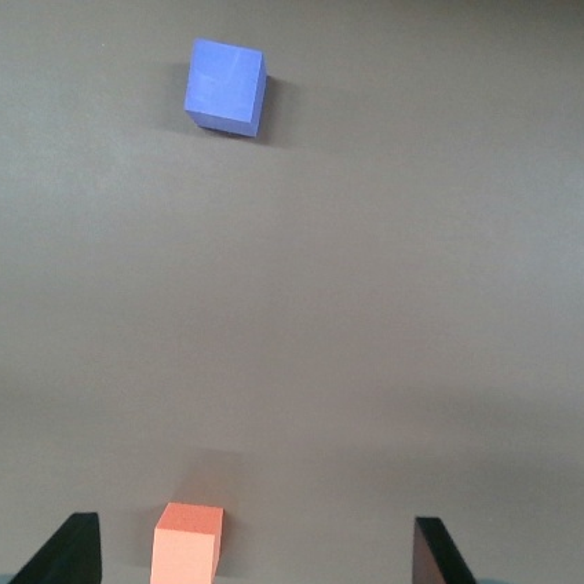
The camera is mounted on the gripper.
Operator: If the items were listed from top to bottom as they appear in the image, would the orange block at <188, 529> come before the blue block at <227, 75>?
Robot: no
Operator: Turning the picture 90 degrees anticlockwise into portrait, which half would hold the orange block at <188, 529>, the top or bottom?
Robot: bottom
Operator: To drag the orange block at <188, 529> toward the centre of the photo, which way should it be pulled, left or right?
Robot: right
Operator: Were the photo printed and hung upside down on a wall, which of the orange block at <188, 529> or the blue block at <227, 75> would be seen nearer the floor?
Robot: the blue block
